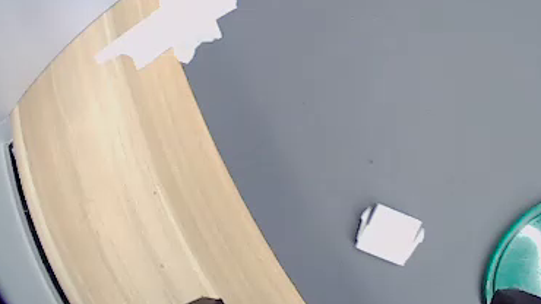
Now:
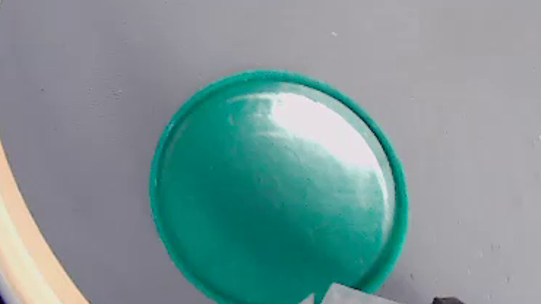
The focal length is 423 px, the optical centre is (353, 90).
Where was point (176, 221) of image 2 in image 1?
[498, 276]
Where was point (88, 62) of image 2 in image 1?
[448, 156]
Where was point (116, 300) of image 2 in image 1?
out of view
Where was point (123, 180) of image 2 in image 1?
[462, 249]
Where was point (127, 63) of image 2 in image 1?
[489, 169]
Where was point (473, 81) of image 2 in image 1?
out of view
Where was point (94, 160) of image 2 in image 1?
[436, 233]
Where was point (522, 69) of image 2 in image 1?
out of view
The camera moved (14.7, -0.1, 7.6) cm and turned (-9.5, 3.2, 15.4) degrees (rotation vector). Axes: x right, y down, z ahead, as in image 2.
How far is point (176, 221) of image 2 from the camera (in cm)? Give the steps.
Same point in image 1: (498, 276)
Lens distortion: too large to triangulate
Estimated depth ≈ 12.4 cm
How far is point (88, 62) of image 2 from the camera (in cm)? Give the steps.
Same point in image 1: (448, 156)
Lens distortion: too large to triangulate
Estimated depth ≈ 13.2 cm
